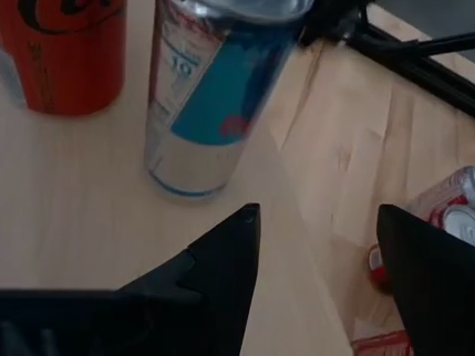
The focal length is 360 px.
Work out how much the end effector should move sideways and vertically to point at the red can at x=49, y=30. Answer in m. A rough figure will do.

Adjust 0.11m to the left and 0.06m up.

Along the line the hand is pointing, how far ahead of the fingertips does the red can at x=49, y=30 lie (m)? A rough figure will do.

0.07m from the fingertips.

